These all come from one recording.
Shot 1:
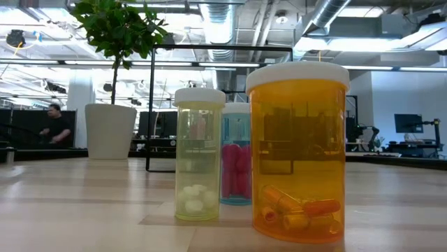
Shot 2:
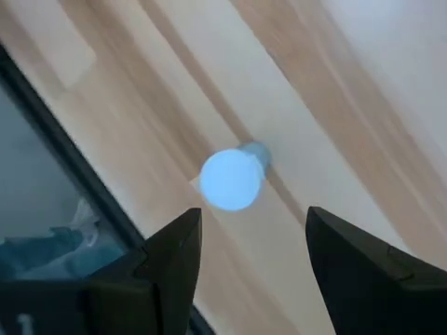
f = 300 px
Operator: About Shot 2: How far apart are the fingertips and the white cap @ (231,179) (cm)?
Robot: about 2.2 centimetres
